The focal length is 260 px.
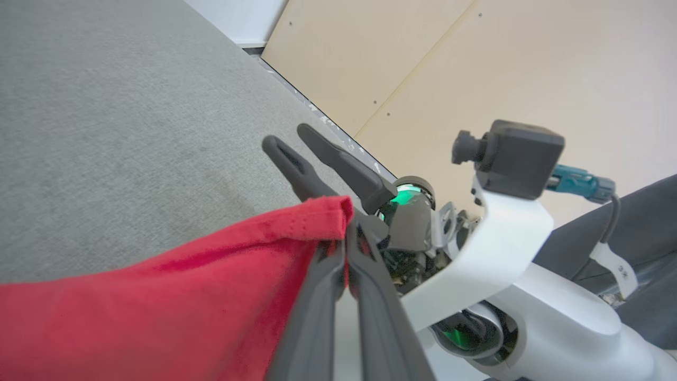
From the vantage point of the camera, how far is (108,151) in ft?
0.64

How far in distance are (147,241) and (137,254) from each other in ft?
0.04

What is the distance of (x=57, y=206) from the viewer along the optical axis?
0.15m

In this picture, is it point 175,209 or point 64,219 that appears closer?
point 64,219

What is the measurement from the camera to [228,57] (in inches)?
16.93

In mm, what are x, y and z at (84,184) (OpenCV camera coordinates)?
(-170, 1, 169)

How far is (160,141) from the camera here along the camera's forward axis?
0.23 metres

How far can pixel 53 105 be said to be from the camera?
0.619 feet

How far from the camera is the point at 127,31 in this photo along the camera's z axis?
12.31 inches

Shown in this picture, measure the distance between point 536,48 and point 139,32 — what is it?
3.100 feet

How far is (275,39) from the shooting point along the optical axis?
1182 mm

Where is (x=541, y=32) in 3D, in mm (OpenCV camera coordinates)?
(583, -432, 714)

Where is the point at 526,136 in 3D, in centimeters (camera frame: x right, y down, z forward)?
(8.1, -2.0, 10.9)

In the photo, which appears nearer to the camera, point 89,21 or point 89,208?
point 89,208

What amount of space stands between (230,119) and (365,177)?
217mm

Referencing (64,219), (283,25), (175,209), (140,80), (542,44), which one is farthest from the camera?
(283,25)

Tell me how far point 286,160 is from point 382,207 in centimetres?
7.9

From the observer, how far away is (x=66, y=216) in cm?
15.2

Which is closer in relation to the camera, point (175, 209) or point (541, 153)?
point (541, 153)

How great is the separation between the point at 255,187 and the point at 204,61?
0.769 ft

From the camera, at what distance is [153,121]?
24.1cm

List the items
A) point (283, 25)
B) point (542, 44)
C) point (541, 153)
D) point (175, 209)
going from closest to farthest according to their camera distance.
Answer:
point (541, 153) → point (175, 209) → point (542, 44) → point (283, 25)
